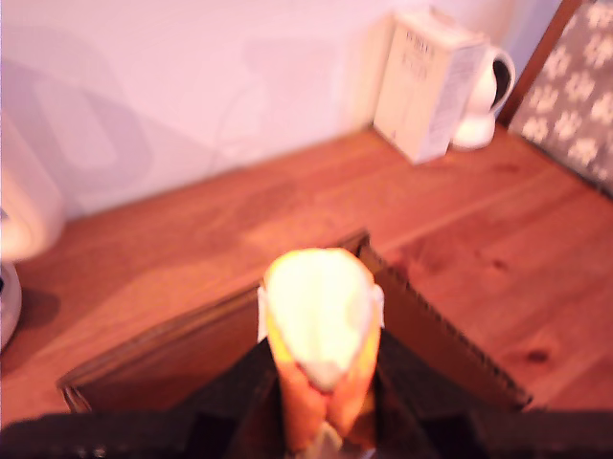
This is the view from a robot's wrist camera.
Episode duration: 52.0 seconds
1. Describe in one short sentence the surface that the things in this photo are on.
They are on a reddish-brown wooden surface beside a pale wall.
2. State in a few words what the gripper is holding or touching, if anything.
A bright white and orange object
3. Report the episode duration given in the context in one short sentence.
The episode duration is 52.0 seconds.
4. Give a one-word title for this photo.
Tabletop
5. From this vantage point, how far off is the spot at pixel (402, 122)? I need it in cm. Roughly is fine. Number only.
53
